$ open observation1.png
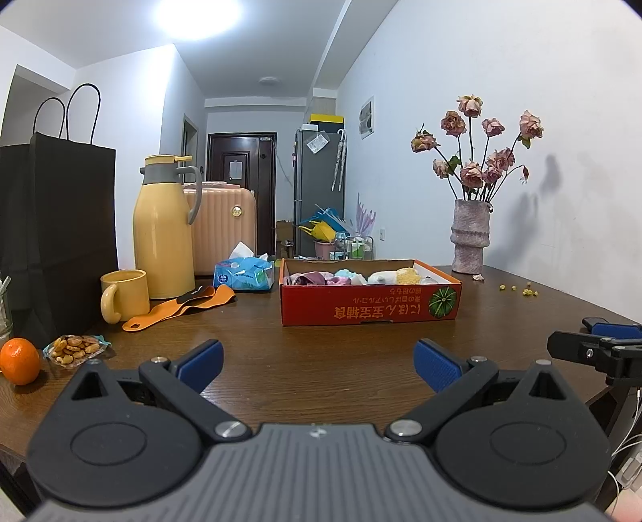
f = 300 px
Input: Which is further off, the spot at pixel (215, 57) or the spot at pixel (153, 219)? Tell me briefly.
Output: the spot at pixel (215, 57)
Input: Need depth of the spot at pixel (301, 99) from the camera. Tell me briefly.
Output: Roughly 4.33 m.
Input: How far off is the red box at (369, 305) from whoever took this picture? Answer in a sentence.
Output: It's 0.49 m away.
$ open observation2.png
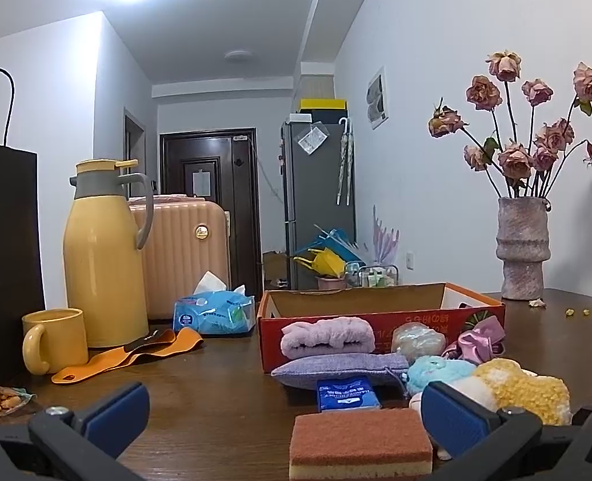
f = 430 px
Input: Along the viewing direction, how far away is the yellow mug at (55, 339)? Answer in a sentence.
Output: It's about 0.49 m away.
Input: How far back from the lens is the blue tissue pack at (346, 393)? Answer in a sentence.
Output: I'd say 0.37 m.
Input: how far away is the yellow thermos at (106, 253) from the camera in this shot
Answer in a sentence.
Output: I'd say 0.63 m.
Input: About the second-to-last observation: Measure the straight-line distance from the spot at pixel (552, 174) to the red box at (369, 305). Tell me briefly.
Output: About 0.77 m apart.
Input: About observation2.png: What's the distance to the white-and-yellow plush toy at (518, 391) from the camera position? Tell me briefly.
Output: Around 0.29 m.
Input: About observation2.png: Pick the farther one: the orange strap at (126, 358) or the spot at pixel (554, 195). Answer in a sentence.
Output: That's the spot at pixel (554, 195).
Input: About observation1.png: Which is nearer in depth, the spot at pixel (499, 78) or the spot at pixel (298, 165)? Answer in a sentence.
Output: The spot at pixel (499, 78) is nearer.
